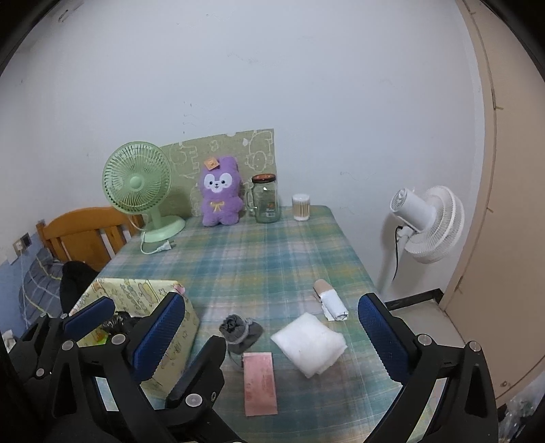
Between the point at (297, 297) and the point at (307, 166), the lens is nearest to the point at (297, 297).
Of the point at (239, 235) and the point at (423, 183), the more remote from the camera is the point at (423, 183).
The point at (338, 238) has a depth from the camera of 52.8 cm.
